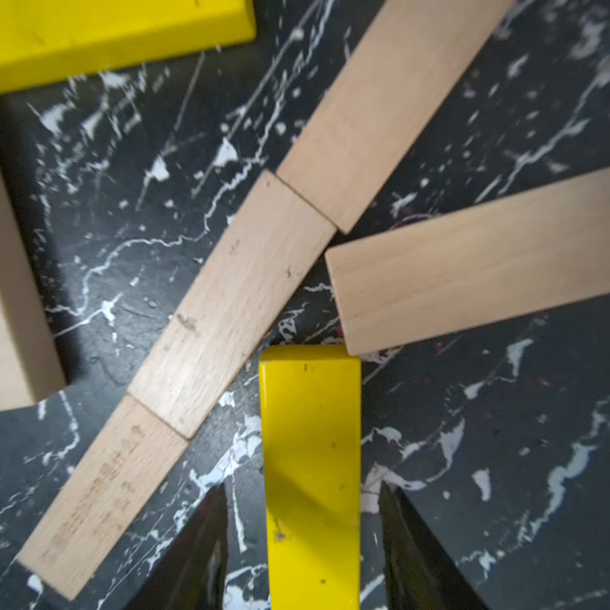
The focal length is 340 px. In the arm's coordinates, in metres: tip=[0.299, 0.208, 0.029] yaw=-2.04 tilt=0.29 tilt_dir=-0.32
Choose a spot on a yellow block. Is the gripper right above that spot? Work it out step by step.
Yellow block: at (310, 422)
Where the gripper would land: (308, 498)
Error right in the image: about 0.000 m
Error up in the image: about 0.021 m
Image right, in the arm's axes = (cos(yaw), sin(yaw)) = (cos(-2.04), sin(-2.04)) = (-0.452, -0.892)
Image up, in the arm's axes = (-sin(yaw), cos(yaw)) = (0.892, -0.452)
Move = error right * image right + error up * image up = 0.000 * (-0.452, -0.892) + 0.021 * (0.892, -0.452) = (0.019, -0.009) m
New position = tip + move = (0.299, 0.208) + (0.019, -0.009) = (0.318, 0.199) m
Length of the move = sqrt(0.019^2 + (-0.009)^2) = 0.021 m
Lined up (within 0.02 m)? 0.021 >= 0.02, so no
